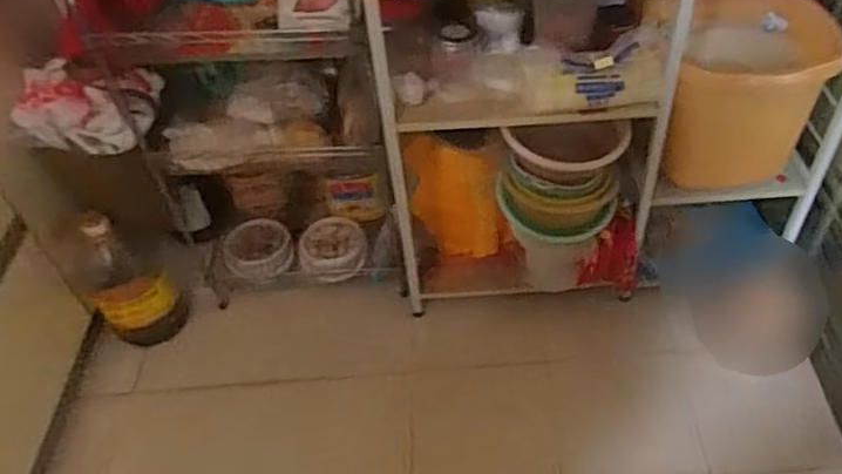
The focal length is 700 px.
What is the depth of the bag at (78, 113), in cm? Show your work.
Edge pixels: (17, 99), (157, 117)
Real size ≈ 25.8 cm
Size in pixels = √((157 - 17)² + (117 - 99)²) = 141 px
Distance from the camera = focal length · real size / size in pixels = 700 · 25.8 / 141 = 128.1 cm
